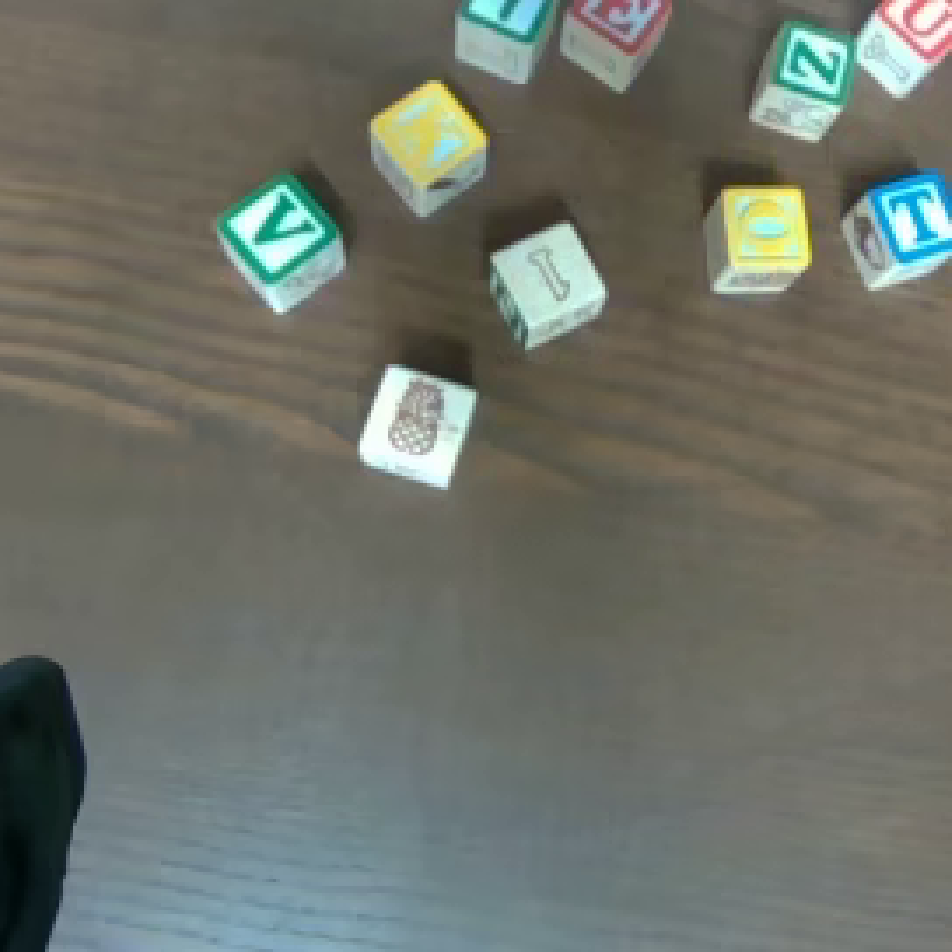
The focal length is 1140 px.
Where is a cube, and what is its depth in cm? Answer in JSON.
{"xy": [915, 26], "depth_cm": 43.5}
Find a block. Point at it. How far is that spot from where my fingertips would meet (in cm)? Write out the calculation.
Where the fingertips would meet: pixel (606, 725), depth ≈ 9.5 cm
Block: pixel (551, 292), depth ≈ 38.2 cm
Ahead = object depth - fingertip depth = 38.2 - 9.5 = 28.7 cm
Right of the fingertips ≈ -2.1 cm
Down from the fingertips ≈ -4.4 cm
Distance = sqrt(ahead^2 + right^2 + down^2) = sqrt(28.7^2 + (-2.1)^2 + (-4.4)^2) = 29.1 cm
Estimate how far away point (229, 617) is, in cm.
36.6
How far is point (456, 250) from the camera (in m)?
0.413
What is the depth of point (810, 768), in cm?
38.2
